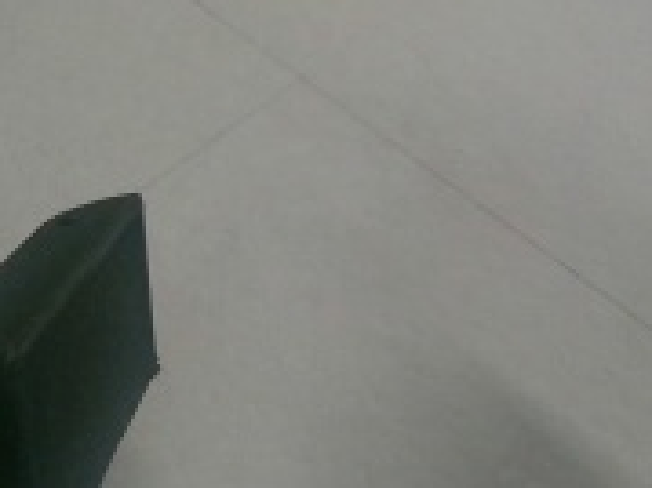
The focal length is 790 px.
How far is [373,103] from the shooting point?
171 millimetres

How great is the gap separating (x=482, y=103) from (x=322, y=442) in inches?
3.27

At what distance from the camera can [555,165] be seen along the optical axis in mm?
162

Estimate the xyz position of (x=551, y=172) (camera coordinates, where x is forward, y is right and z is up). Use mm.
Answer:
(161, 47, 15)

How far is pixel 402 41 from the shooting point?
0.18 m

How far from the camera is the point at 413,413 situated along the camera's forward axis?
0.438 feet

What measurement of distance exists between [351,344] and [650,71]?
0.323 feet

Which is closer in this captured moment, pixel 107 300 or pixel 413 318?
pixel 107 300

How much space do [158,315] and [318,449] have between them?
3.8 cm

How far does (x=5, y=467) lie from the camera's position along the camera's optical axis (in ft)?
0.22

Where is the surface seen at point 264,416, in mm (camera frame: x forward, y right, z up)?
(133, -10, -29)

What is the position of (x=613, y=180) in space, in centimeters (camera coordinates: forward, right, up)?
(16.1, 6.0, 1.3)

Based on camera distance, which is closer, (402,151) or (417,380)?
(417,380)

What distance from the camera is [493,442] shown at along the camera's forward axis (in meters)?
0.13

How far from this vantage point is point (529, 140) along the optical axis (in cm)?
16.6

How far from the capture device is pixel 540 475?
128mm

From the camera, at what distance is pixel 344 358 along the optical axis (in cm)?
13.9

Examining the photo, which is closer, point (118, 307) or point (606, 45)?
point (118, 307)

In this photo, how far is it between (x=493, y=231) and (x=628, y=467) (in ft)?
0.16

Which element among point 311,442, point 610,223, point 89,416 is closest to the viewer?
point 89,416

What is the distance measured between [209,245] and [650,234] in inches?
3.38

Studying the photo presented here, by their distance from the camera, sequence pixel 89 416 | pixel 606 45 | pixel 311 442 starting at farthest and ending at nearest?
1. pixel 606 45
2. pixel 311 442
3. pixel 89 416

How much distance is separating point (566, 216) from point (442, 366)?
42mm
